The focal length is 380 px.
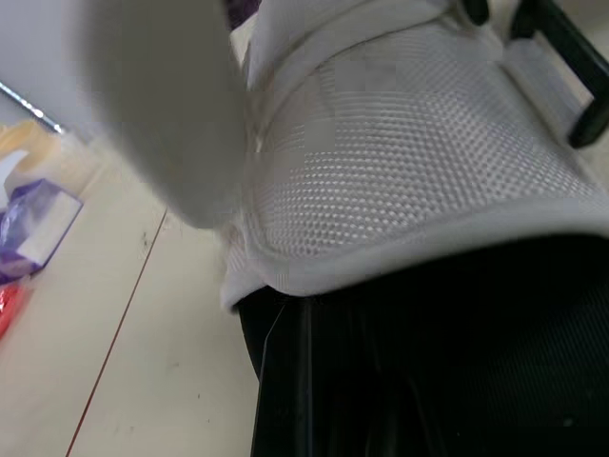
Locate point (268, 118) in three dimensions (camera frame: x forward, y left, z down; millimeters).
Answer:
(83, 8, -24)

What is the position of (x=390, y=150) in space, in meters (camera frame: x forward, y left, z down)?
(0.063, -0.014, -0.013)

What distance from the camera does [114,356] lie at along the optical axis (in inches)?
7.79

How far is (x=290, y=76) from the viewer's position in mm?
82

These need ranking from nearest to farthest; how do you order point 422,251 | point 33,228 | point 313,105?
point 422,251
point 313,105
point 33,228

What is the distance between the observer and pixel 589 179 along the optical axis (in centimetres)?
6.2

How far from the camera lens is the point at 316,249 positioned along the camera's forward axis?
0.202ft

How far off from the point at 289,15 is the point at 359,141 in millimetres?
35

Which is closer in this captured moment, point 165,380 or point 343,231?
point 343,231

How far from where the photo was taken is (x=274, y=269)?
6.5 centimetres

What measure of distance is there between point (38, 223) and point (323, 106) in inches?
15.04

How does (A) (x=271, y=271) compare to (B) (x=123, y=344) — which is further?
(B) (x=123, y=344)

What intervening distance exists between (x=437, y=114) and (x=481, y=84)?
1.4cm

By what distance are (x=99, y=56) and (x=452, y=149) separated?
6.6cm

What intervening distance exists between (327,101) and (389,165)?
0.070 ft

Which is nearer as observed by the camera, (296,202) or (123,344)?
(296,202)

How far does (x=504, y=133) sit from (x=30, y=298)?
391 millimetres

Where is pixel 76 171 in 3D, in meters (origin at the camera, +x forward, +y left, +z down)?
(0.425, 0.260, -0.065)

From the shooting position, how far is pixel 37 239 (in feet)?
1.156

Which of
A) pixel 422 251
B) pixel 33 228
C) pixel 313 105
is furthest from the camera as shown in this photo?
pixel 33 228

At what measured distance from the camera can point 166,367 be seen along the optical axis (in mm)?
168

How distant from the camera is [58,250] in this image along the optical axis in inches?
14.36

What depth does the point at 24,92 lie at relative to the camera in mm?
747
